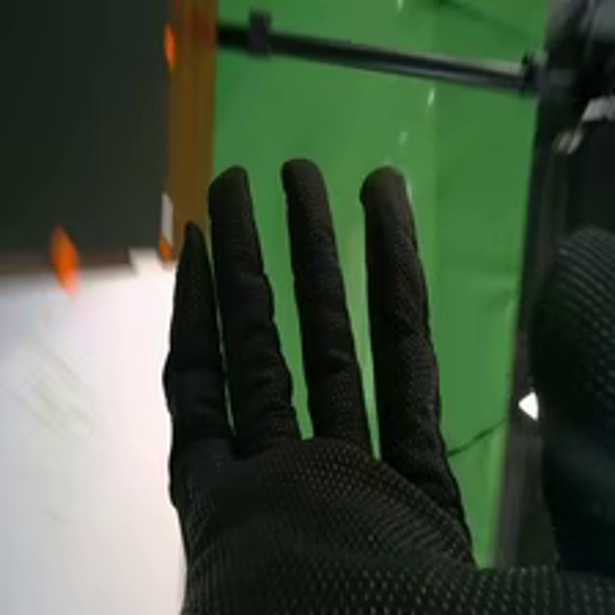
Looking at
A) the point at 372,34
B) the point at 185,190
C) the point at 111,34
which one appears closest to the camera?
the point at 111,34

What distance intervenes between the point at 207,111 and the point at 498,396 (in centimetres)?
127.5

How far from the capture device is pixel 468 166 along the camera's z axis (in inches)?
48.03

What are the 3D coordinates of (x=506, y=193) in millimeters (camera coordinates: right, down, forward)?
(781, -251, 1226)

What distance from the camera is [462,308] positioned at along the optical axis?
123.5 centimetres

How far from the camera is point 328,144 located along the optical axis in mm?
1236

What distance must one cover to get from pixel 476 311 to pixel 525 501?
1030mm

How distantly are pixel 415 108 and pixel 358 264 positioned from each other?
41.7 centimetres

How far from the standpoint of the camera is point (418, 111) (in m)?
1.23

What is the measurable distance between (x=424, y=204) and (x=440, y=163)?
11.2cm

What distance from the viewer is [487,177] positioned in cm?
122.2

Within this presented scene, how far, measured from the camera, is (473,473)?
1279 millimetres

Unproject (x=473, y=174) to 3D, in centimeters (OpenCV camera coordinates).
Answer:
(64.5, -29.2, 122.0)

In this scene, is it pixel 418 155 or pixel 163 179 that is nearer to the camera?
pixel 163 179

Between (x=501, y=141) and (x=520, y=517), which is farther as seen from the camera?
(x=520, y=517)

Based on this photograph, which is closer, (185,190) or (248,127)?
(185,190)

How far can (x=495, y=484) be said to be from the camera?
50.38 inches

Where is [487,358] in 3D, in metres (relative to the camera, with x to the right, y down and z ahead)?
(0.712, 0.120, 1.241)

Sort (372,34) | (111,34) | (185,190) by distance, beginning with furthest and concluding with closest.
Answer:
(372,34)
(185,190)
(111,34)

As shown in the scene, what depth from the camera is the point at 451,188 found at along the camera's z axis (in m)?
1.22

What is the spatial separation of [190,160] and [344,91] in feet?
3.23

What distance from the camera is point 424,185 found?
122.4 centimetres

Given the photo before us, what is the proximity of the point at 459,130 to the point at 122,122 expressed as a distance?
4.111 feet
